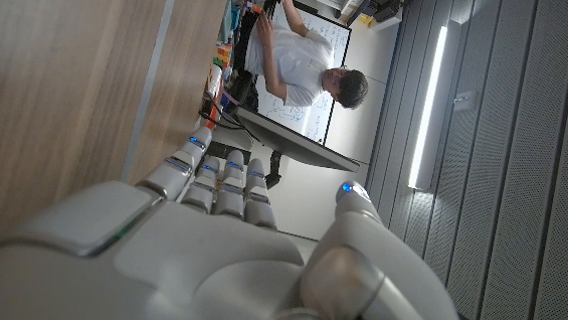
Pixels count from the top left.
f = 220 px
| the person at (299, 75) depth value (feet) | 4 |
| proximity winner the spot at (100, 100) vs the spot at (469, 278) | spot at (100, 100) |
| distance from camera to the spot at (487, 293) (feet) | 4 |
| the spot at (301, 45) camera depth (feet) | 4 |
| d_depth(the spot at (510, 307), the spot at (45, 186)) (feet) | 3 |
